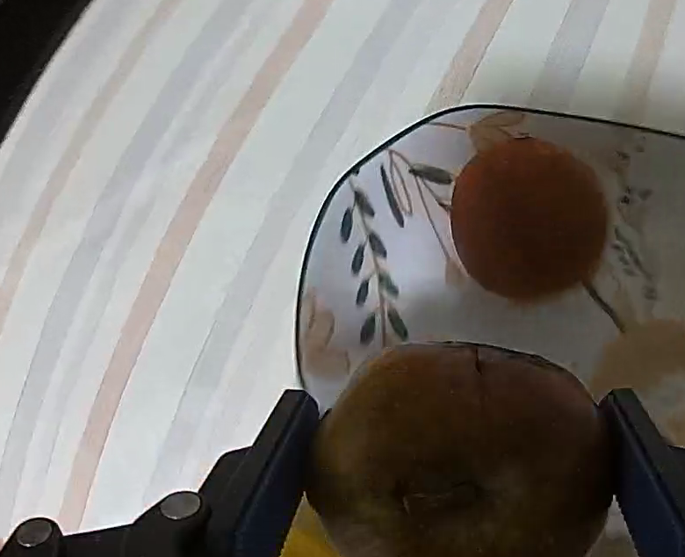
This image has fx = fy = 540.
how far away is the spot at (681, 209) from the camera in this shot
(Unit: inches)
7.5 in.
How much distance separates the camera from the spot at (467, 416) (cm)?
9.1 cm.
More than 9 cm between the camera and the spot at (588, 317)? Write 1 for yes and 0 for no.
1
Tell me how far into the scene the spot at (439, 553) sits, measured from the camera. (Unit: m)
That's 0.086 m.
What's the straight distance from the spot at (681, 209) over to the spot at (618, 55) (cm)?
Best guess: 8.5 cm.
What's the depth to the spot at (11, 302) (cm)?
The camera is 24.3 cm from the spot at (11, 302).
